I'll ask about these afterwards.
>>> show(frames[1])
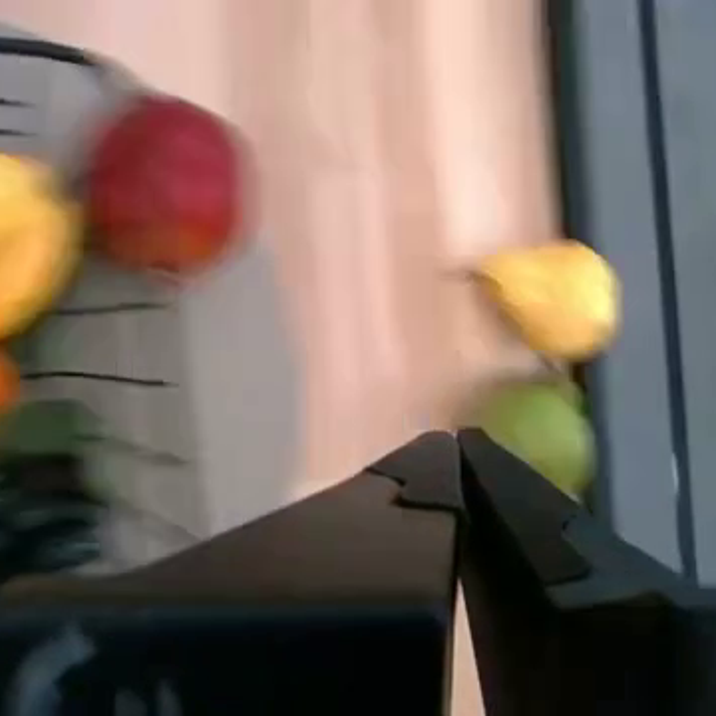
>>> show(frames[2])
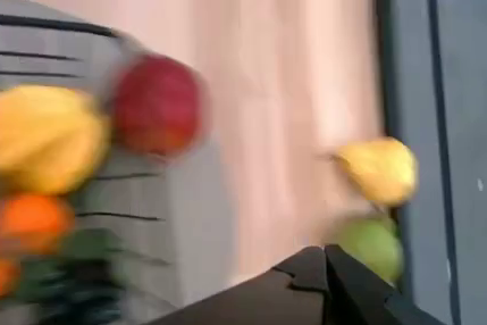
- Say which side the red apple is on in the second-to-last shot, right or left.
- left
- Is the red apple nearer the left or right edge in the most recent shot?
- left
